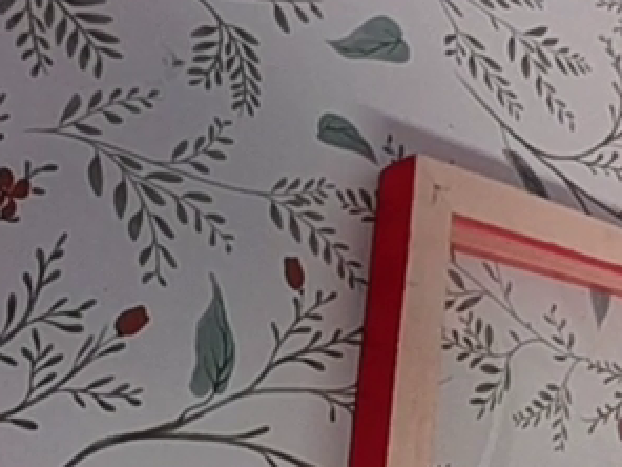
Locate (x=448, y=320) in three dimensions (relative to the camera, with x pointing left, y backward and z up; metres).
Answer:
(-0.045, -0.232, -0.029)

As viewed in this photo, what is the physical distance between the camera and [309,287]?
21.0cm

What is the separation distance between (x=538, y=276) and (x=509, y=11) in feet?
0.358

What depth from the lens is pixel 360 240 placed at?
0.728ft

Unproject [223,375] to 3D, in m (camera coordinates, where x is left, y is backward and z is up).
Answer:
(0.024, -0.193, -0.039)

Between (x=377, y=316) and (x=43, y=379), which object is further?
(x=377, y=316)

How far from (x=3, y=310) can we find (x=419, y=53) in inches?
6.42

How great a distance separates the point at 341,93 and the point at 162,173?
6.7 cm

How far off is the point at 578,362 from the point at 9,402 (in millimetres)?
199

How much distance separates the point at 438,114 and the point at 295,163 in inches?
2.41

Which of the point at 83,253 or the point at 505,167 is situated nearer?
the point at 83,253

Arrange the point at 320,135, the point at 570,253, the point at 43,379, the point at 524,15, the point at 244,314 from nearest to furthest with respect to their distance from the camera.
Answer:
the point at 43,379
the point at 244,314
the point at 320,135
the point at 570,253
the point at 524,15

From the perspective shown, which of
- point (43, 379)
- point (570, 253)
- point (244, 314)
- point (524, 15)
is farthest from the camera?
point (524, 15)

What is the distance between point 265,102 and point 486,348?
0.360ft

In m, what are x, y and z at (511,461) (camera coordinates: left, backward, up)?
(-0.069, -0.232, -0.079)

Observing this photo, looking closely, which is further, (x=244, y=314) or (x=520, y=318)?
(x=520, y=318)

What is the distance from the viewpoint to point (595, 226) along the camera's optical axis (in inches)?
9.71

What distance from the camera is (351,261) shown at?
219 millimetres

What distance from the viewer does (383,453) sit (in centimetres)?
19.0

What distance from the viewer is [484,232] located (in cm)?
23.0

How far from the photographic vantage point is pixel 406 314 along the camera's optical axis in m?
0.201

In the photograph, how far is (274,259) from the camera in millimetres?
207

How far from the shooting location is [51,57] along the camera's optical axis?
18.7 cm
